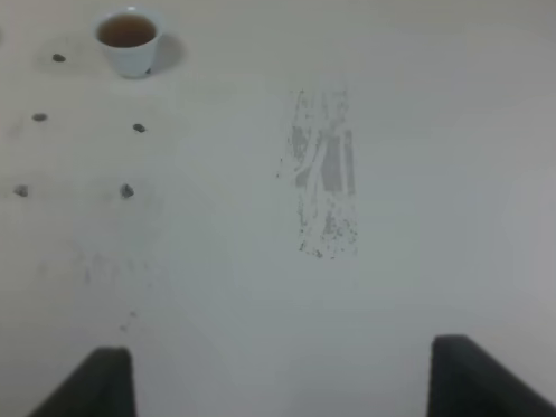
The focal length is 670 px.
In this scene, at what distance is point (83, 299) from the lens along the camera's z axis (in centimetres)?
41.6

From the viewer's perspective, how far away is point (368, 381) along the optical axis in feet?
1.289

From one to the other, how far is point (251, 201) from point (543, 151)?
0.742 feet

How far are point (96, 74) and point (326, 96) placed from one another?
18.9 centimetres

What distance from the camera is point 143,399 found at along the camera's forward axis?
0.378 meters

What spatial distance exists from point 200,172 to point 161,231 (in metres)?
0.060

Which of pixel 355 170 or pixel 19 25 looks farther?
pixel 19 25

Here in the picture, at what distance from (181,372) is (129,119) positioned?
8.59 inches

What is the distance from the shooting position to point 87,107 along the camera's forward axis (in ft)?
1.723

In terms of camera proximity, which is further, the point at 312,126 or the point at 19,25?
the point at 19,25

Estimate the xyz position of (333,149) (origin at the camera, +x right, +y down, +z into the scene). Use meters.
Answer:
(0.042, -0.045, 0.510)

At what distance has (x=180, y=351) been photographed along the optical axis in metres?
0.397

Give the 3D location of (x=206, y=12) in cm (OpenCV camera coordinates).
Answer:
(-6.5, -17.8, 61.3)

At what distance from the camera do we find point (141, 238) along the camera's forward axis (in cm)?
44.8

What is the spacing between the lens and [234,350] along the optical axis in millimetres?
400

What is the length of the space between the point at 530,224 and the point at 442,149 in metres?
0.085

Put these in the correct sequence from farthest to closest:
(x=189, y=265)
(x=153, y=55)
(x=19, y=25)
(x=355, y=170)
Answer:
1. (x=19, y=25)
2. (x=153, y=55)
3. (x=355, y=170)
4. (x=189, y=265)

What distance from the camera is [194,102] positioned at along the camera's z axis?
1.756 feet

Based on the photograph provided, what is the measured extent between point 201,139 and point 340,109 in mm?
115

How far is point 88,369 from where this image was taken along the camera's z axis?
0.106 m

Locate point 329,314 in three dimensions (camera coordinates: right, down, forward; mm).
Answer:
(32, 66, 419)

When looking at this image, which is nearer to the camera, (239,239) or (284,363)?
(284,363)

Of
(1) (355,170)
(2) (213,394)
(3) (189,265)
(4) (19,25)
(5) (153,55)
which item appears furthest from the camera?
(4) (19,25)
